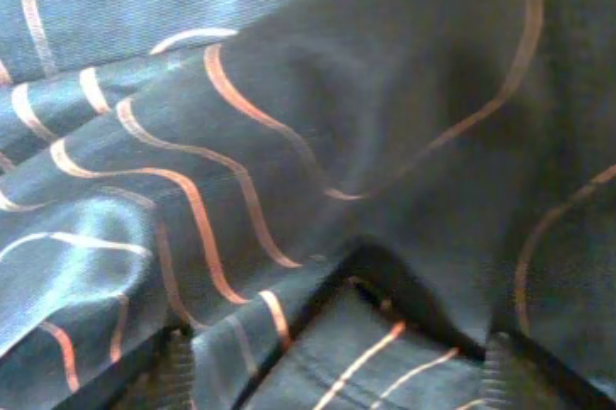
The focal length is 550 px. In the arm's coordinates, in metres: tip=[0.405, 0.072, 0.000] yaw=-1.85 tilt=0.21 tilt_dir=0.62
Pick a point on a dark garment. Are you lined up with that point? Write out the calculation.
Dark garment: at (397, 229)
Going straight down, the gripper lands at: (341, 343)
Offset right in the picture ~ 0.010 m
Offset up in the picture ~ 0.023 m
Picture right, in the arm's axes = (cos(yaw), sin(yaw)) = (cos(-1.85), sin(-1.85)) = (-0.276, -0.961)
Picture up, in the arm's axes = (-sin(yaw), cos(yaw)) = (0.961, -0.276)
Move = offset right * picture right + offset up * picture up = 0.010 * (-0.276, -0.961) + 0.023 * (0.961, -0.276) = (0.019, -0.016) m
Target = tip + move = (0.405, 0.072) + (0.019, -0.016) = (0.424, 0.056) m
Length of the move = sqrt(0.019**2 + (-0.016)**2) = 0.025 m
Lined up (within 0.02 m)? 0.025 >= 0.02, so no
